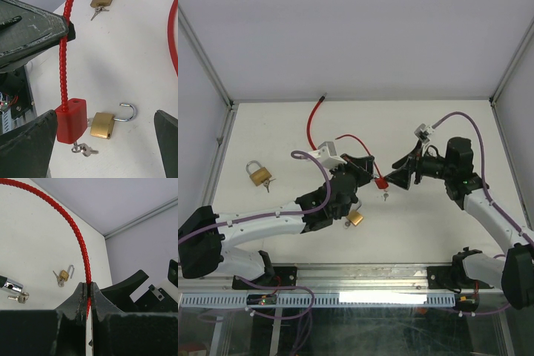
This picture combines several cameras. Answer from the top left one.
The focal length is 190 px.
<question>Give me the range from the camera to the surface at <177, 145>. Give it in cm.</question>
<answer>9.7</answer>
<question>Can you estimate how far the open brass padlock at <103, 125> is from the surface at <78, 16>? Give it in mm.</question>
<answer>388</answer>
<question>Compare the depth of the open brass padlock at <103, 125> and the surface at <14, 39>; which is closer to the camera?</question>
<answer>surface at <14, 39></answer>
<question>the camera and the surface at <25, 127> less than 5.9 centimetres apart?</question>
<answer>No</answer>
